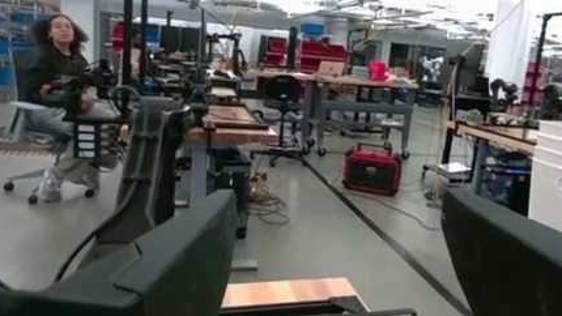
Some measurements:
which of point <377, 272> and point <350, 159> does the camera see from farther away point <350, 159>
Distance from point <292, 25> to point <316, 218>? Answer in centimeters. 309
Is it the case that point <309, 22> lies farther from the camera than point <404, 248>? yes
how far away is point <316, 218> from the camera in this shot
Answer in centimeters. 353
Between point <292, 25> and point <252, 119>, which is at greater depth? point <292, 25>
dist point <404, 248> to point <377, 272>? Answer in centimeters. 47
